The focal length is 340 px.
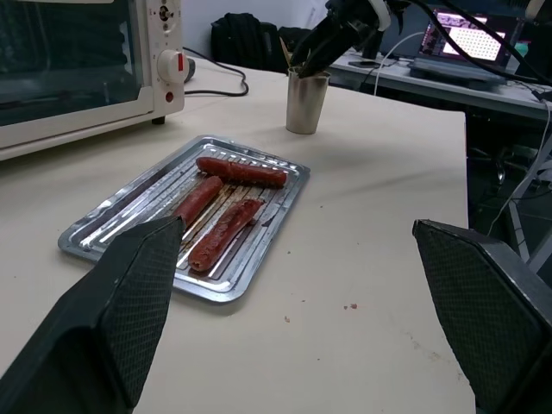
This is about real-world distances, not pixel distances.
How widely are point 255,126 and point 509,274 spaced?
46.1 cm

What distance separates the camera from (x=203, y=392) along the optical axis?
0.517ft

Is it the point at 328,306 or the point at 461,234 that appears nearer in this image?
the point at 461,234

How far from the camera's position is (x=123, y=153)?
372mm

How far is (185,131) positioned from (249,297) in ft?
0.997

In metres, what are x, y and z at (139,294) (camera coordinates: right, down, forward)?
(-0.028, 0.018, 0.070)

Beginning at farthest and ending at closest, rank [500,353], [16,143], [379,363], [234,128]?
1. [234,128]
2. [16,143]
3. [379,363]
4. [500,353]

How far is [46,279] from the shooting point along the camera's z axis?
204mm

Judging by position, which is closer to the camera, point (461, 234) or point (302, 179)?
point (461, 234)

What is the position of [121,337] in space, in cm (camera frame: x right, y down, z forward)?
(-2.9, 2.4, 6.3)

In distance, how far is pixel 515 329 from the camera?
0.062 m

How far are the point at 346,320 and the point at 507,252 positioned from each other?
145 mm

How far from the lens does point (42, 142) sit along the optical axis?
307 millimetres

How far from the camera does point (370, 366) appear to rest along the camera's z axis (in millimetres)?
181

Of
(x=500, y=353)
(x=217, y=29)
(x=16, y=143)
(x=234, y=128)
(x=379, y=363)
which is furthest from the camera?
(x=217, y=29)

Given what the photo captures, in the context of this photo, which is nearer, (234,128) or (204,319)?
(204,319)

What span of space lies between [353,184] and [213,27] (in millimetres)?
889

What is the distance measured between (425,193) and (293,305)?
24.0 centimetres

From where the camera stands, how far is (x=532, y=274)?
2.63 inches

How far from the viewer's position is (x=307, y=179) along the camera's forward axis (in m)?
0.369

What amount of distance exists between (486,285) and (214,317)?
0.155 meters

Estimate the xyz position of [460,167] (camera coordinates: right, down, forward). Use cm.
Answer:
(25.2, -5.6, 45.8)

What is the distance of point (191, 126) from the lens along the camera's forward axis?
468mm
